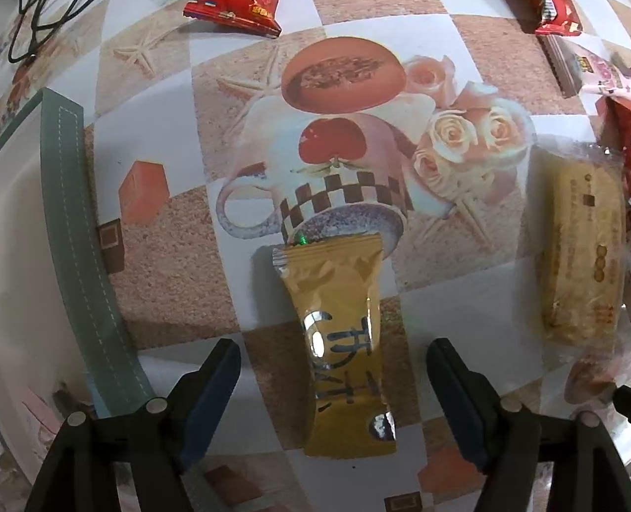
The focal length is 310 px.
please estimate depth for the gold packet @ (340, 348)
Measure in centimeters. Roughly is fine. Roughly 11 centimeters from the viewpoint.
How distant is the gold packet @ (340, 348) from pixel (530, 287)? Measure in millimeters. approx 91 millimeters
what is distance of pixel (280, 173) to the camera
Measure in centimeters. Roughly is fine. Close to 12 centimeters.
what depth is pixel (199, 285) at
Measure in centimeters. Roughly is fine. Depth: 13 centimeters.
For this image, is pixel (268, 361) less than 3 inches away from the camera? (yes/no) no
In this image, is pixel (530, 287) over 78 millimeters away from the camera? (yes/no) yes
